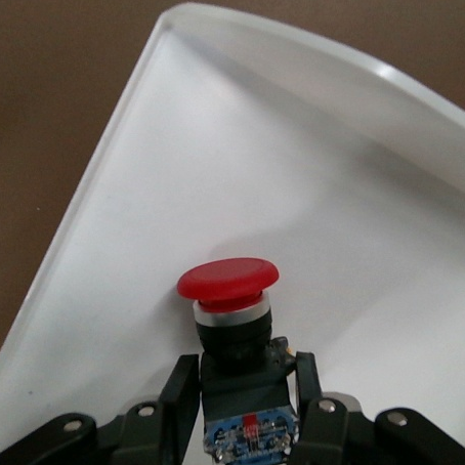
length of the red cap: 0.04 m.
